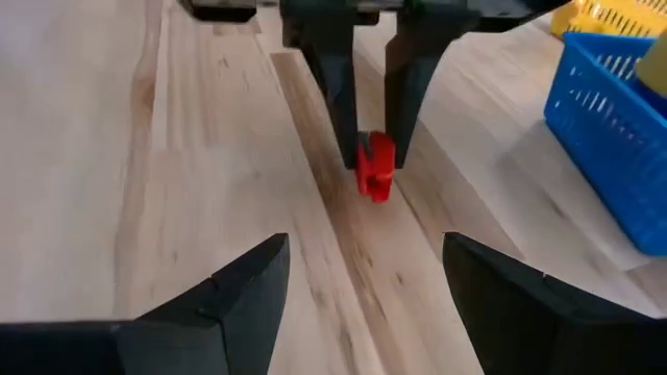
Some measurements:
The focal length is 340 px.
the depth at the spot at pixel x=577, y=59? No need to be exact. 207 millimetres
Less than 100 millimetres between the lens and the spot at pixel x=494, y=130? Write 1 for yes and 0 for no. 0
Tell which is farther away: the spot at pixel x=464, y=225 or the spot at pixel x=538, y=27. The spot at pixel x=538, y=27
